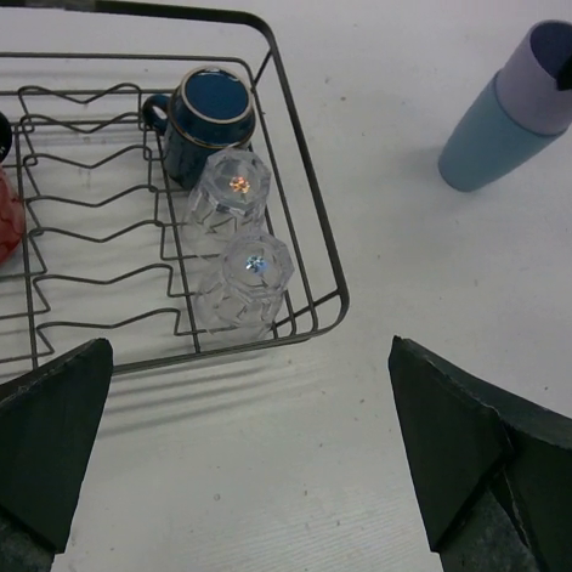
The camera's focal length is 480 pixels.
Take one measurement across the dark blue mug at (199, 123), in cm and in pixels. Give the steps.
True size ≈ 7.6 cm
Edge pixels: (164, 146), (249, 93)
Size in pixels = √((249 − 164)² + (146 − 93)²) = 100 px
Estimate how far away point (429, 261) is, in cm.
44.5
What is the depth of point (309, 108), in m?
0.478
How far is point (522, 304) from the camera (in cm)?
45.5
